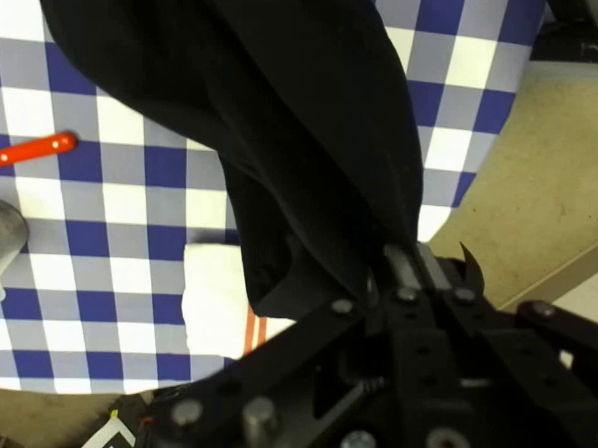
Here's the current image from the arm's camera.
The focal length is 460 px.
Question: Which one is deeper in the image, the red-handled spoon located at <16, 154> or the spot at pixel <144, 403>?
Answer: The spot at pixel <144, 403>

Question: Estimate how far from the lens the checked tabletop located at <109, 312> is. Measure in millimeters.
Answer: 525 millimeters

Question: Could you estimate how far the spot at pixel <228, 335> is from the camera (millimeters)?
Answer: 503 millimeters

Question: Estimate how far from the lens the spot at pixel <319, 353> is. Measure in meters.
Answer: 0.104 meters

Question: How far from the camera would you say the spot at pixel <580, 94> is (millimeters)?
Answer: 1237 millimeters

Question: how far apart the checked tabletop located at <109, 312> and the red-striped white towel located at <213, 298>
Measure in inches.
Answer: 5.1 inches

